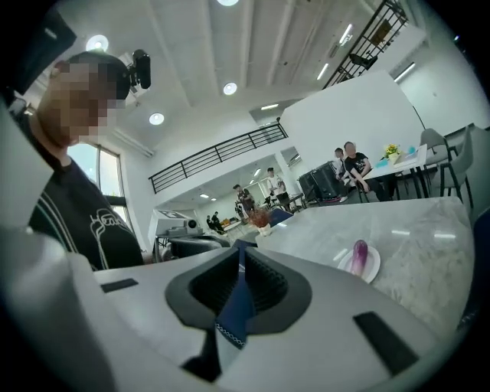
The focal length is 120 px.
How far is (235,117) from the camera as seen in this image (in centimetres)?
467.9

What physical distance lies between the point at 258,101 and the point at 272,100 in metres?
0.74

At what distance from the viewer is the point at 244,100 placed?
15.585 ft

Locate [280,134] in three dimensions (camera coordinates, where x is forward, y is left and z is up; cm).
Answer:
(482.7, -169.0, 269.6)

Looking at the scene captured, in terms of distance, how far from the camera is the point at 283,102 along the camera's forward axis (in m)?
5.06

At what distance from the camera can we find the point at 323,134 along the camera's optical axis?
287.7 centimetres

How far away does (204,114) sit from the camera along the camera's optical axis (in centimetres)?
457.1

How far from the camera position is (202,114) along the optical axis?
456.0 cm

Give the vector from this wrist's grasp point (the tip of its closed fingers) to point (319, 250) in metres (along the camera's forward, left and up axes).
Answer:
(0.317, -0.340, -0.199)

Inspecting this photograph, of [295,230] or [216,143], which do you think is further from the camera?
[216,143]

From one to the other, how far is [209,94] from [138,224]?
601.7cm

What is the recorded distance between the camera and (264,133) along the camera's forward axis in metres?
4.73

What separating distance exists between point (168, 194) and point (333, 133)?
5.99m

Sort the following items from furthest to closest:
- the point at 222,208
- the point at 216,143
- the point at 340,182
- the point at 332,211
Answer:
the point at 222,208, the point at 216,143, the point at 340,182, the point at 332,211

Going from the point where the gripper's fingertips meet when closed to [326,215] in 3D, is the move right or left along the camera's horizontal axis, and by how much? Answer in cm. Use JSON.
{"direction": "right", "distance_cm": 59.7}

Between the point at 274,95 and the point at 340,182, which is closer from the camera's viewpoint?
the point at 340,182

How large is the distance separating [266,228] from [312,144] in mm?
3948

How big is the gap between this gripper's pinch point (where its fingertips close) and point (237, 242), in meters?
0.81

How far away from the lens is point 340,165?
2488mm

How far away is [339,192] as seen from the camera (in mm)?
2586

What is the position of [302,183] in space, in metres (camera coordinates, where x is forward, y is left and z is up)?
(3.850, -2.107, 0.326)

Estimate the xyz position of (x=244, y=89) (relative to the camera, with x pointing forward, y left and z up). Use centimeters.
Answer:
(474.7, -5.2, 533.8)

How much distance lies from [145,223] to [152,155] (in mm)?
3104

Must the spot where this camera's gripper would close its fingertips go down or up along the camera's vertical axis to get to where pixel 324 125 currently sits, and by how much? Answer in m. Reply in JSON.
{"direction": "up", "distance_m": 2.038}

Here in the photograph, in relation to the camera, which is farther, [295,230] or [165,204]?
[165,204]

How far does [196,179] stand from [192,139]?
183.4 centimetres

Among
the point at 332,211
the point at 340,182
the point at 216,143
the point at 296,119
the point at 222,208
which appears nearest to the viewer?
the point at 332,211
